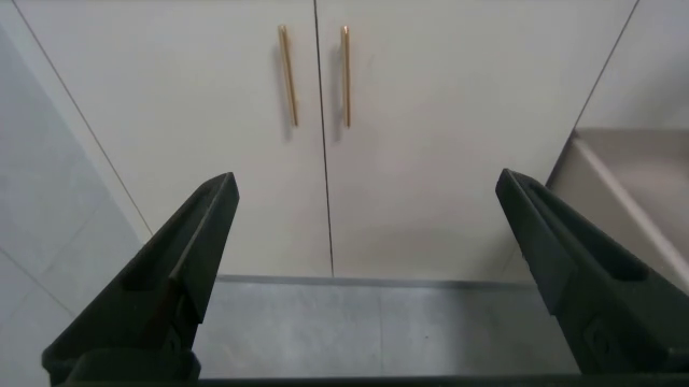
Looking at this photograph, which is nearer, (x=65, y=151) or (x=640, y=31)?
(x=640, y=31)

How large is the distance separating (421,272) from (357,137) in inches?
15.65

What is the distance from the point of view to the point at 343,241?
0.732 meters

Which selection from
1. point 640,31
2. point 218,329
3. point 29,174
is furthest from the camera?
point 218,329

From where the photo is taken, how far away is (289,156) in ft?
1.897

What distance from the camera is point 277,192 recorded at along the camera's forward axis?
63.8 cm

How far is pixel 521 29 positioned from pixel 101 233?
735mm

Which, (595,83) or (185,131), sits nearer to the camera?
(595,83)

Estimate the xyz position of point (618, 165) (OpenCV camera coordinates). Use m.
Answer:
(0.505, -0.060, 0.644)

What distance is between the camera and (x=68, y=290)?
570mm

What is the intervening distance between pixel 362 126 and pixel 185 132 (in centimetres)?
27.4

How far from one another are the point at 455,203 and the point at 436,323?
1.190 feet

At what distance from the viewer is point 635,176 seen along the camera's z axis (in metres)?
0.671

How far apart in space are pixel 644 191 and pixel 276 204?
27.23 inches

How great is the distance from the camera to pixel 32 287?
508mm

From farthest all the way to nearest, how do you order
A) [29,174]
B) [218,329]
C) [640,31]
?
[218,329] > [29,174] > [640,31]

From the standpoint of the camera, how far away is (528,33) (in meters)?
0.432

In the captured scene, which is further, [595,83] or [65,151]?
[65,151]

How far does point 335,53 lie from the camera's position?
0.459 meters

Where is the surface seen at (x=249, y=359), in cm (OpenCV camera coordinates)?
(-21.6, 37.1, 80.9)

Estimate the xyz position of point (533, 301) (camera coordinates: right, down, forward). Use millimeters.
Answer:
(478, 261, 885)

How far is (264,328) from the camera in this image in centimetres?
86.2

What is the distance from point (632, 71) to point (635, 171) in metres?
0.294
